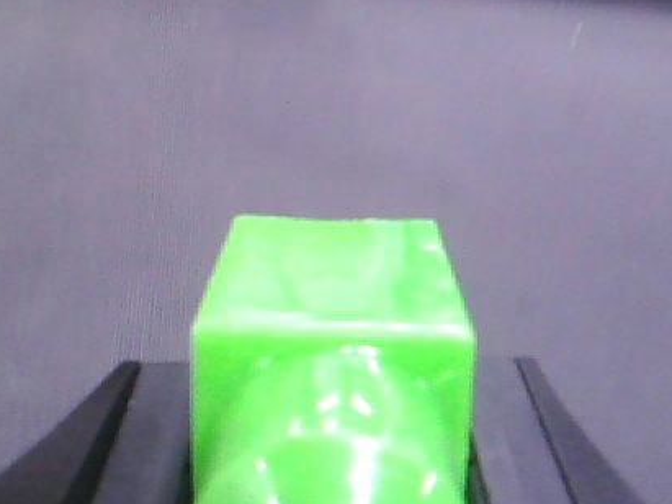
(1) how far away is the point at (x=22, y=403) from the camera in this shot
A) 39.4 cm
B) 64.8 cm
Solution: A)
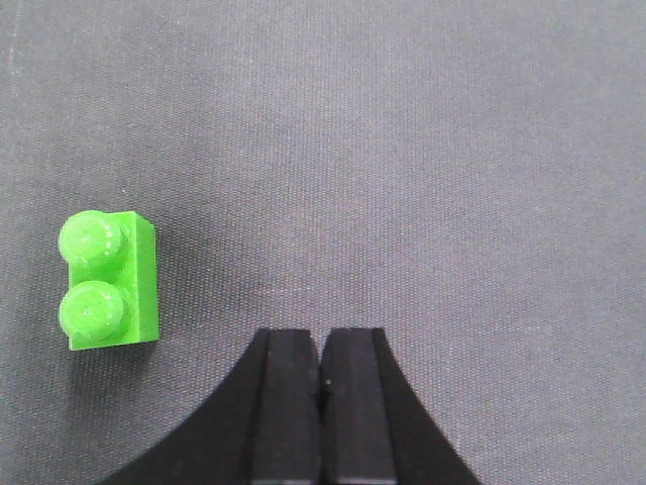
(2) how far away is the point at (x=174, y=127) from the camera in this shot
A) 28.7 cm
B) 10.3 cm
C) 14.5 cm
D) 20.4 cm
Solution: A)
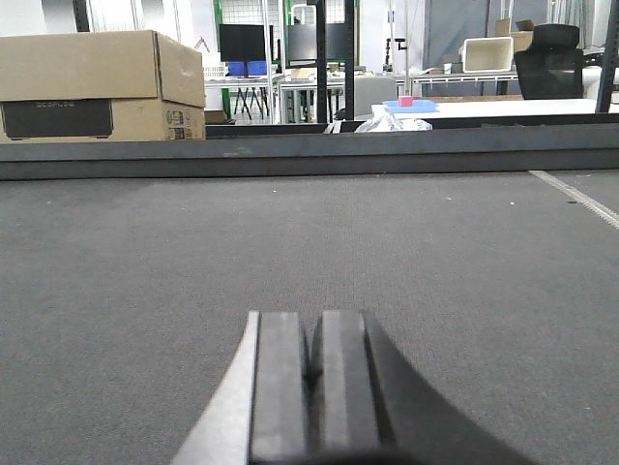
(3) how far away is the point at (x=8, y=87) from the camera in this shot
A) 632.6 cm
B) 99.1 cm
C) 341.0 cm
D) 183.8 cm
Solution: B)
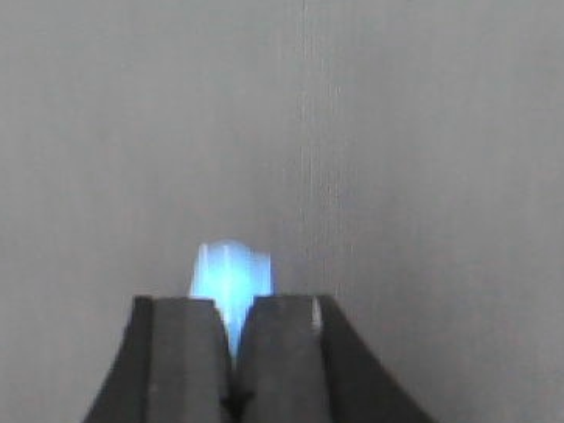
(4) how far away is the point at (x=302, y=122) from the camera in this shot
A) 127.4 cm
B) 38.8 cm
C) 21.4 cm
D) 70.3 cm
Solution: B)
